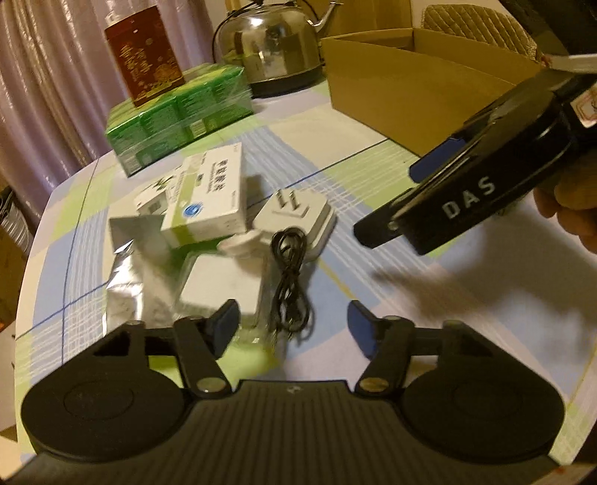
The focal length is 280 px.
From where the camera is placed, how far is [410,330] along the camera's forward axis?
8.6cm

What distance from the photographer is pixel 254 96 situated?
0.533 meters

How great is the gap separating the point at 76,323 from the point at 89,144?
4.189 feet

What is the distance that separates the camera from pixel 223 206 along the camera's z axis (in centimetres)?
21.8

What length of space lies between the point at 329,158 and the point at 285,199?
11.6cm

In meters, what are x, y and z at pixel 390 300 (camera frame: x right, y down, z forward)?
(0.070, 0.046, 0.191)

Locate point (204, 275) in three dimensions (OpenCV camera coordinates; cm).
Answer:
(-6.5, 2.8, 19.4)

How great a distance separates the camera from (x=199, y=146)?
1.396ft

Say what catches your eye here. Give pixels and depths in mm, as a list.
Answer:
- medicine box (198,198): 232 mm

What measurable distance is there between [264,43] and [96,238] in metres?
0.471

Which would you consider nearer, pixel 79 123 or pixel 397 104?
pixel 397 104

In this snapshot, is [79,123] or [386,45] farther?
[79,123]

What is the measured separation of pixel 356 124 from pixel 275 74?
0.245 metres

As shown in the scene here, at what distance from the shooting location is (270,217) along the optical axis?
0.236 meters

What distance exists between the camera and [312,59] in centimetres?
51.1

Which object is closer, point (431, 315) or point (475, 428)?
point (475, 428)

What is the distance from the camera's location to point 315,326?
190mm

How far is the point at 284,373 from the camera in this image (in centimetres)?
16.9
